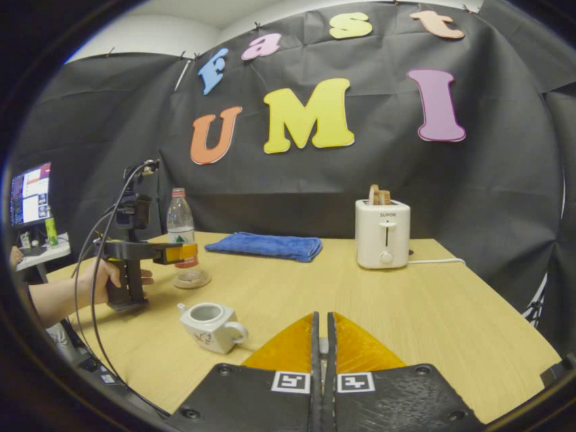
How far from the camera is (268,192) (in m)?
0.814

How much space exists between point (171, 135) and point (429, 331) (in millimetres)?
1385

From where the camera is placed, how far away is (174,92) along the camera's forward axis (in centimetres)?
104.7

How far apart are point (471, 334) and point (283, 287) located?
1.148ft

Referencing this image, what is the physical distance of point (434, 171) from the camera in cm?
52.2

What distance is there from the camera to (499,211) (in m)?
0.408

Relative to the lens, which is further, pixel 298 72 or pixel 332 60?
pixel 298 72

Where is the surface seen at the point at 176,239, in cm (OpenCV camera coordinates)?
(-24.0, 5.5, 41.4)

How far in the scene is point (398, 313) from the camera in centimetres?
26.7

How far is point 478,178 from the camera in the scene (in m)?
0.441

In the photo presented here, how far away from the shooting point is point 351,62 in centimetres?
59.6

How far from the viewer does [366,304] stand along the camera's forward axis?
0.314m

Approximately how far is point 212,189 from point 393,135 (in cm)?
77.2

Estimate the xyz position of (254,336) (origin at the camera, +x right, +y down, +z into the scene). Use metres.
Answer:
(-0.054, 0.187, 0.255)

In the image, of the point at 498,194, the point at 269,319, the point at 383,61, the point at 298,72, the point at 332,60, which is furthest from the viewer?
the point at 298,72

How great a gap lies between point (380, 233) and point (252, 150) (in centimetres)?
64.1

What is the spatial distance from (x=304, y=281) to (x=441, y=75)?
0.792 meters

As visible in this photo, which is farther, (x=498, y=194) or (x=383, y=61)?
(x=383, y=61)

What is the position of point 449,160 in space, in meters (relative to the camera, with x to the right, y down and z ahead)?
(0.465, -0.194, 0.484)

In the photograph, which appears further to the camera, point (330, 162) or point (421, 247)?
point (330, 162)

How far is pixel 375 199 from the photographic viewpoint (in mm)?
521

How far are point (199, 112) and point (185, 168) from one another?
14.12 inches

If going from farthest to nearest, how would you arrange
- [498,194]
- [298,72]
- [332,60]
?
[298,72] > [332,60] > [498,194]
